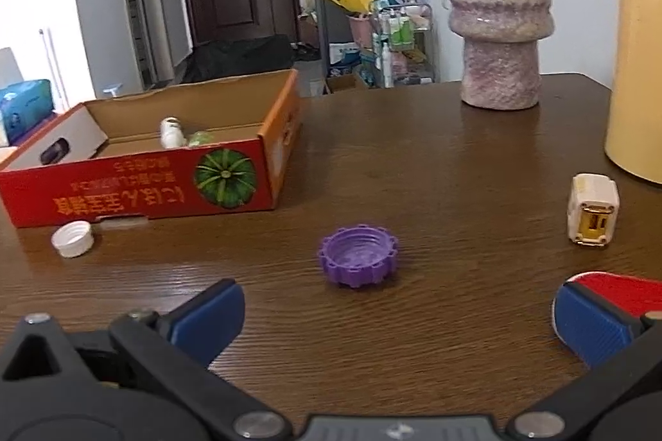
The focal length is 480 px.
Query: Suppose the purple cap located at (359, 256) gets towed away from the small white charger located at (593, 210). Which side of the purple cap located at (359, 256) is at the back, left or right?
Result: right
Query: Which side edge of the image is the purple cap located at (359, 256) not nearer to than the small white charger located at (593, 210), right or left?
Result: right
